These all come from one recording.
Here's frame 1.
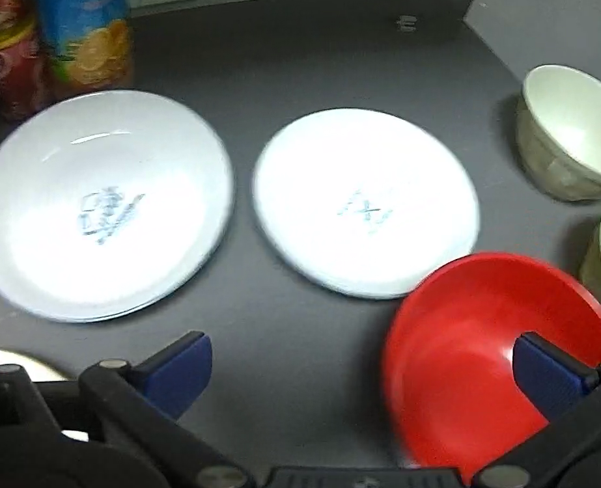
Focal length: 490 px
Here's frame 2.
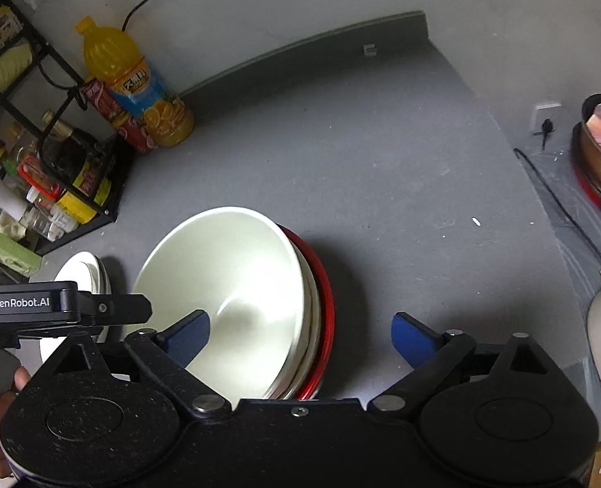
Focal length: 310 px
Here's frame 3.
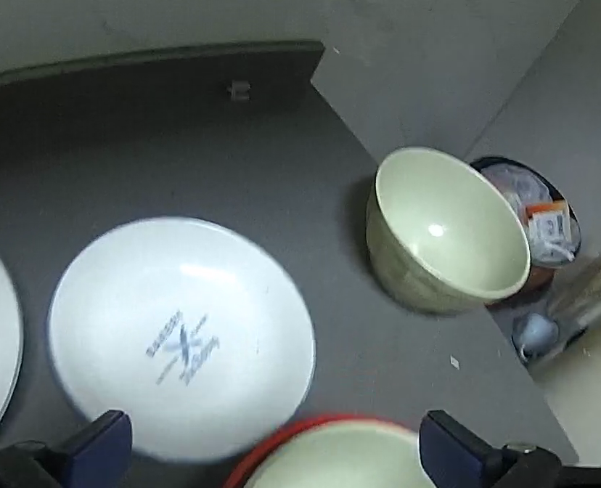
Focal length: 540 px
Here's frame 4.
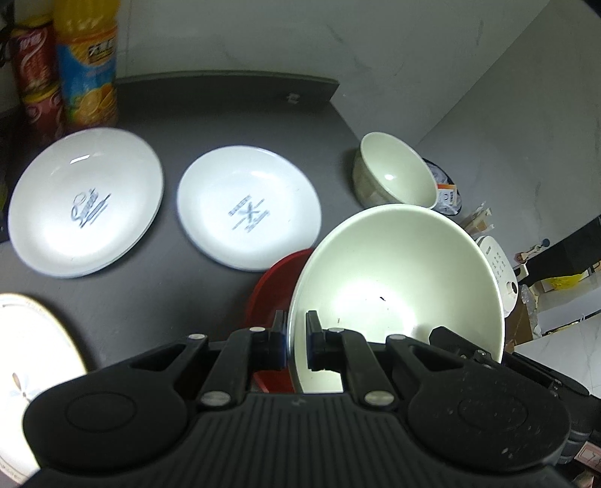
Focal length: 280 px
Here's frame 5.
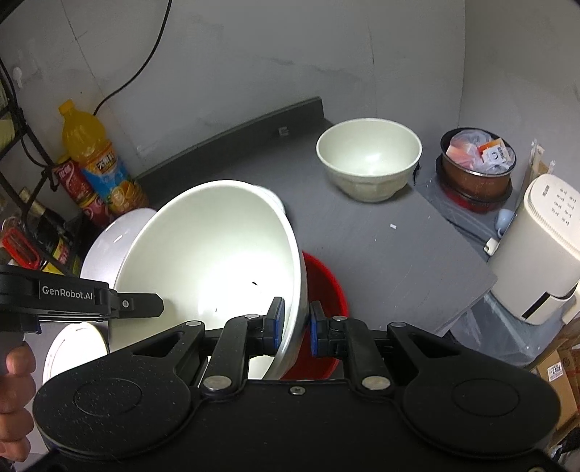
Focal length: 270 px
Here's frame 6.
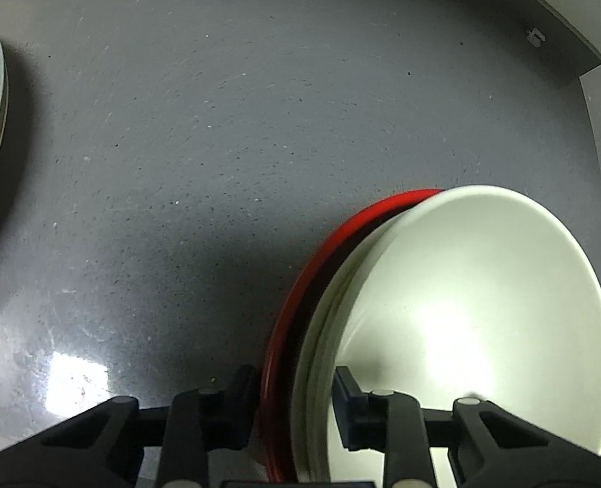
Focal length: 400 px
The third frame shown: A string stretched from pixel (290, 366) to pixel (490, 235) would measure 9.0 inches.
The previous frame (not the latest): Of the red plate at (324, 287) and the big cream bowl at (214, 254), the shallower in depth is the big cream bowl.
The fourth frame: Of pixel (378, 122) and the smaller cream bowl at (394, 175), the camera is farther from pixel (378, 122).
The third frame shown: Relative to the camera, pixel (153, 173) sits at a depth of 17.0 inches.
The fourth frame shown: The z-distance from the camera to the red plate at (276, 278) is 9.4 inches.
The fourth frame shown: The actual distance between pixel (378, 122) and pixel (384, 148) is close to 13.7 inches.
